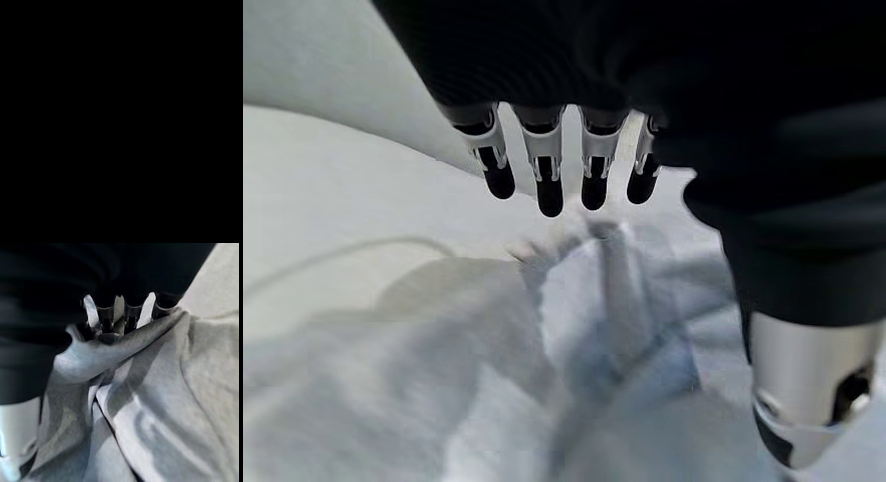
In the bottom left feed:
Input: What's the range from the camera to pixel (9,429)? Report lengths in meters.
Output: Approximately 0.061 m.
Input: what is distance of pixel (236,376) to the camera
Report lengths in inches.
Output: Approximately 4.5 in.
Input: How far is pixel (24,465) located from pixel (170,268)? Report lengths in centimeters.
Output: Approximately 11.2 cm.
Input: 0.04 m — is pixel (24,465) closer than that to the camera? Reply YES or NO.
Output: NO.
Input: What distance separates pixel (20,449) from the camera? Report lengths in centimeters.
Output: Approximately 6.7 cm.
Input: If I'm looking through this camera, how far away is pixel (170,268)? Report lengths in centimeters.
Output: Approximately 6.8 cm.
